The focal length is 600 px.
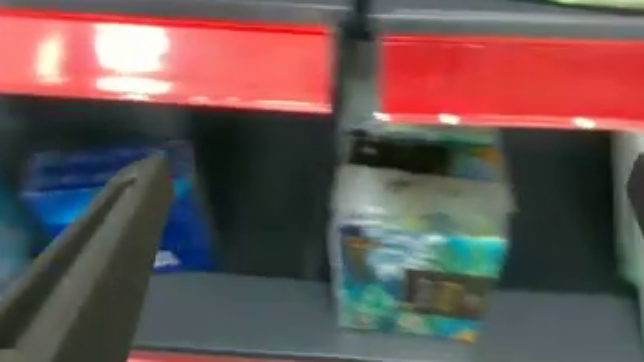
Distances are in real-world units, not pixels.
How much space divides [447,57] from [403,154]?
9.47 inches

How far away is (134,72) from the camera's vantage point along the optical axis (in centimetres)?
28.8

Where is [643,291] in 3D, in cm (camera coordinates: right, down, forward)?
(33.4, 11.5, 60.9)

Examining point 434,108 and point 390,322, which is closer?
point 434,108

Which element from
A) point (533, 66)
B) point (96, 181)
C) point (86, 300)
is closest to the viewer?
point (86, 300)

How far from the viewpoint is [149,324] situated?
64.0 centimetres

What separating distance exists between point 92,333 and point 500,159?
1.458ft

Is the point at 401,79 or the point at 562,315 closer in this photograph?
the point at 401,79

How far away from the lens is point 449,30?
10.69 inches

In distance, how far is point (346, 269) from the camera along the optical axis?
0.522 metres

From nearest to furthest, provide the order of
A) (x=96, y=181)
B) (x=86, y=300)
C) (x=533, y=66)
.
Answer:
(x=86, y=300), (x=533, y=66), (x=96, y=181)

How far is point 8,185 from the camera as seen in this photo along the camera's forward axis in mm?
675

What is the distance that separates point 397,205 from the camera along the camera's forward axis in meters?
0.469

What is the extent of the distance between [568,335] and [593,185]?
7.81 inches

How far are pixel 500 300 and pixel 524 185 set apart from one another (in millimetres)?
155

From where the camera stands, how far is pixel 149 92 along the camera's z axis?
0.955 feet

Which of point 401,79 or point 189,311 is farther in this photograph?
point 189,311

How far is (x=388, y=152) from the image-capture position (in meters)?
0.507

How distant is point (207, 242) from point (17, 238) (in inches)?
8.57

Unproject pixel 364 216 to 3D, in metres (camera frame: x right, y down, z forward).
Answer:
(0.034, 0.028, 0.467)

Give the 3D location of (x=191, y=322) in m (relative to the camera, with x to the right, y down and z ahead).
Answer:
(-0.136, 0.149, 0.641)

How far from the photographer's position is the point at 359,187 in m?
0.480

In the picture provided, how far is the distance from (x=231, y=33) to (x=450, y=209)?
254 mm
